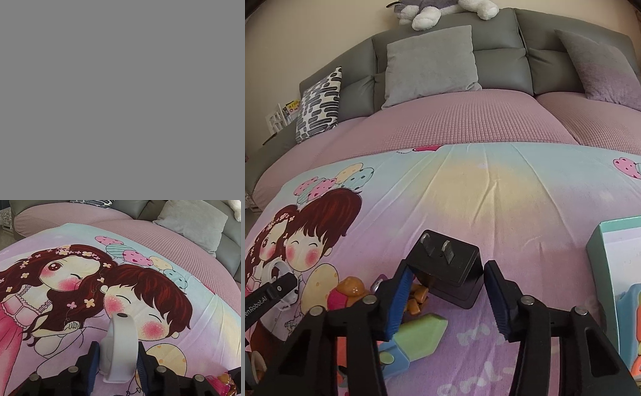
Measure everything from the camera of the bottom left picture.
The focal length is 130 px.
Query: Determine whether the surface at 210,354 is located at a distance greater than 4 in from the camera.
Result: Yes
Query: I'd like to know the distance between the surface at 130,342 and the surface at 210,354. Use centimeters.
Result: 14.3 cm
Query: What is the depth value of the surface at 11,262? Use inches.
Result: 6.4 in
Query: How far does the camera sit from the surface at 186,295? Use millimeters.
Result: 213 mm
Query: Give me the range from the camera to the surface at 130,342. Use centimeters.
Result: 9.0 cm
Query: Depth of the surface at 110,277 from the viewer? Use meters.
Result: 0.186 m
